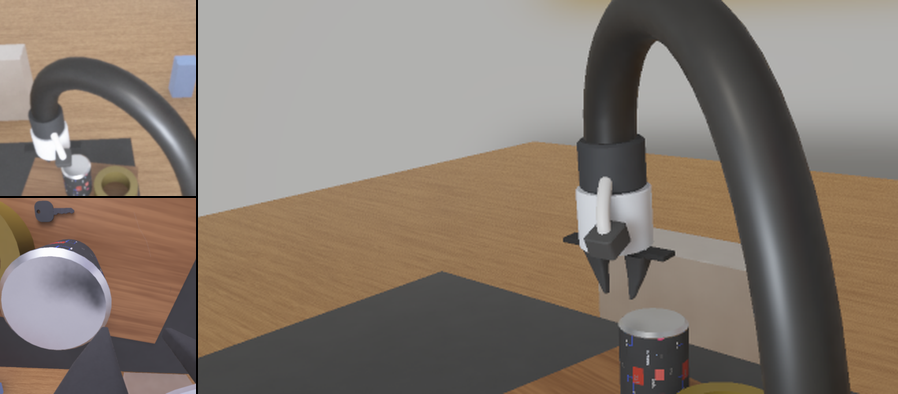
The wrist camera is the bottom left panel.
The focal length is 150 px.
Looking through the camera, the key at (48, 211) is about 165 millimeters away.
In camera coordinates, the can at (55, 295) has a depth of 91 millimeters.
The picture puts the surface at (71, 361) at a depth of 260 millimeters.
